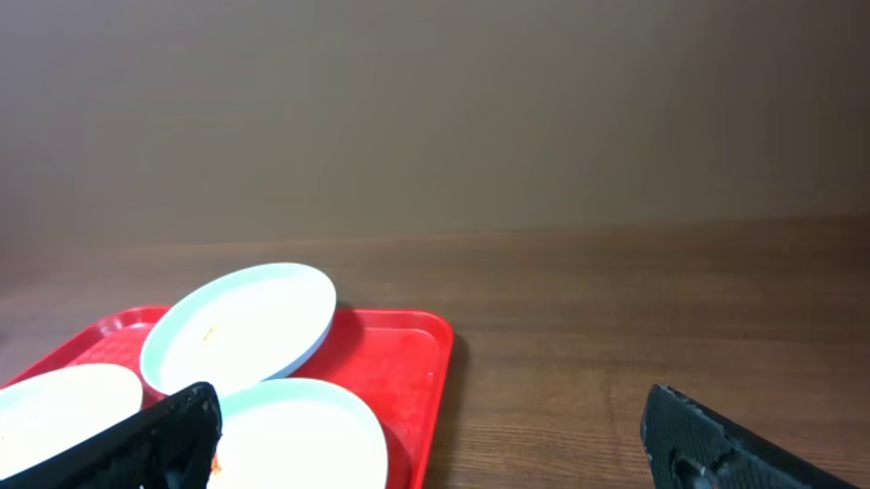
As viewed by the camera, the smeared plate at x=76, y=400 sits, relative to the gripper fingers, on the left.
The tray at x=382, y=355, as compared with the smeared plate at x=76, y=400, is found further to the right in the image.
